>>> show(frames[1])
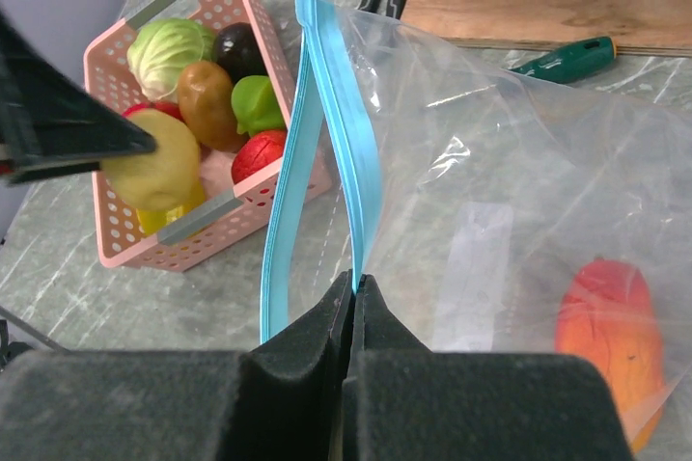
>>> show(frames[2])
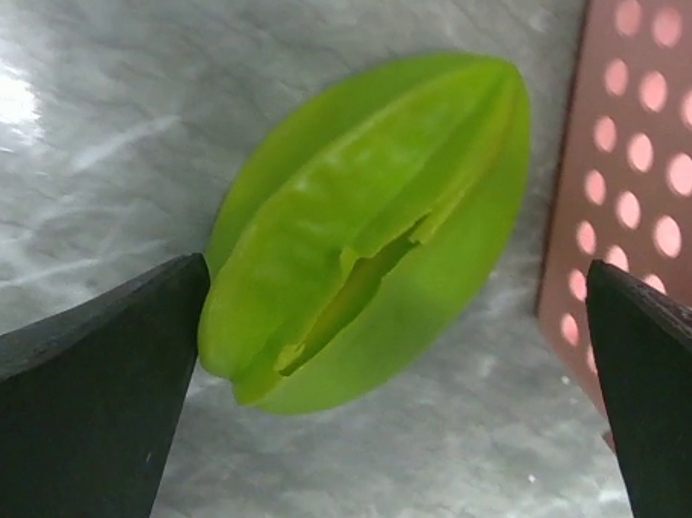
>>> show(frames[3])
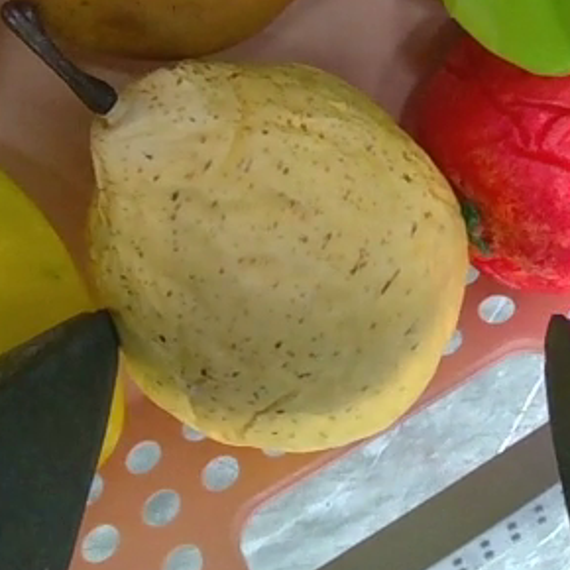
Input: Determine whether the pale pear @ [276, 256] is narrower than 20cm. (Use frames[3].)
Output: yes
